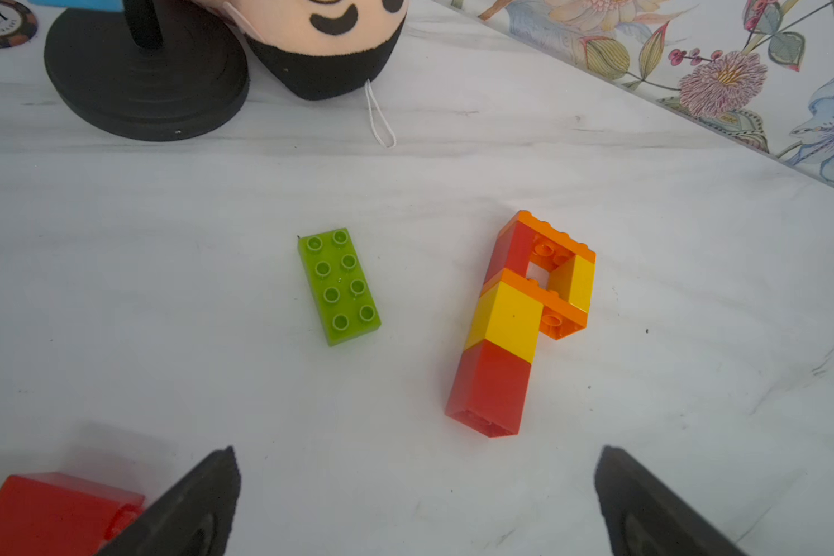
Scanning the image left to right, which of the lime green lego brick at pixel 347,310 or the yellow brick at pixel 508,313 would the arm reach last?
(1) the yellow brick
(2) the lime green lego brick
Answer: (1) the yellow brick
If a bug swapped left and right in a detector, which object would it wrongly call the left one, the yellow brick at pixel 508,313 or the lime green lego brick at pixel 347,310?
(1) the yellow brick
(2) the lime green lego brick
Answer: (1) the yellow brick
